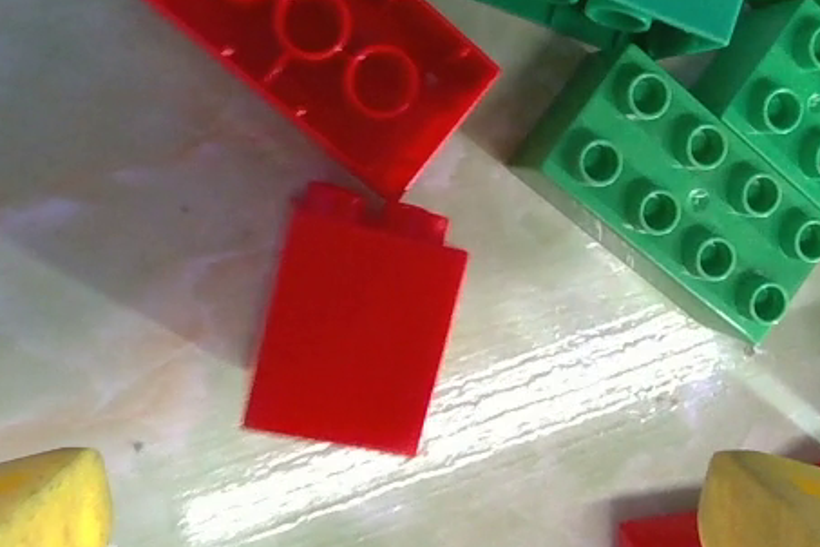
Measuring horizontal pixel position from the image's left edge, is the smaller red block seen at 355,317 nearer to that edge than the studs-up green brick seen at 694,192?
A. no B. yes
Answer: B
Scanning the image from left to right, would you reach the studs-up green brick seen at 694,192 before or after the gripper?
A. before B. after
Answer: B
